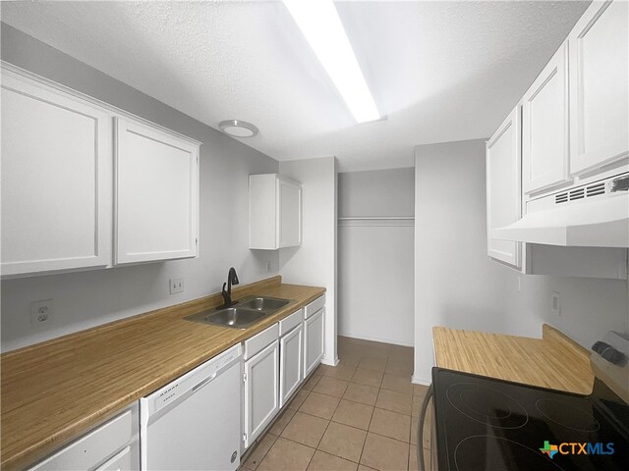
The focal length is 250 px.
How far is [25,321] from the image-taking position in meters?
1.14

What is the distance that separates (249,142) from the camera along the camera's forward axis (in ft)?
8.45

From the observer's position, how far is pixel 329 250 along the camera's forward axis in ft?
9.77

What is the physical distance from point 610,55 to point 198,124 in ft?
7.42

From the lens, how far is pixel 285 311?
2.06m

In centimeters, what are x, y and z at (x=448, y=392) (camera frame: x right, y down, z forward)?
(56, 66, 107)

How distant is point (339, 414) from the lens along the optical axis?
2111mm

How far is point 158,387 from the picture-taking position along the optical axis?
1.06 metres

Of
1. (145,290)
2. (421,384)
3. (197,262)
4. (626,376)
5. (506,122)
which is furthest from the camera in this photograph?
(421,384)

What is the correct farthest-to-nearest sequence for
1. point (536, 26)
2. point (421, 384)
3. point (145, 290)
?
1. point (421, 384)
2. point (145, 290)
3. point (536, 26)

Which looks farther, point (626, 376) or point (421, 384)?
point (421, 384)

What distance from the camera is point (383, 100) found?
5.70 feet

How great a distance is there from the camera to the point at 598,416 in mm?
929

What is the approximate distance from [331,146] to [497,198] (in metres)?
1.65

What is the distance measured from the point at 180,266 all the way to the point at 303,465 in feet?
5.19

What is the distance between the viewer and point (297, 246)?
3.12 metres

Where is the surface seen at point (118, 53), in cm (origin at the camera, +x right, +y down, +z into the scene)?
(-100, -93, 129)

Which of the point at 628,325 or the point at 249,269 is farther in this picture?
the point at 249,269

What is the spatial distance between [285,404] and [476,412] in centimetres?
167

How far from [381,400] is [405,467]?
0.68 meters

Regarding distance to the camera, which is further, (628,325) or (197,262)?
(197,262)

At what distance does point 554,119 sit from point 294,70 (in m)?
1.20

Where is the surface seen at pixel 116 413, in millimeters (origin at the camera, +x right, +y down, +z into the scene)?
(-729, 656, 932)
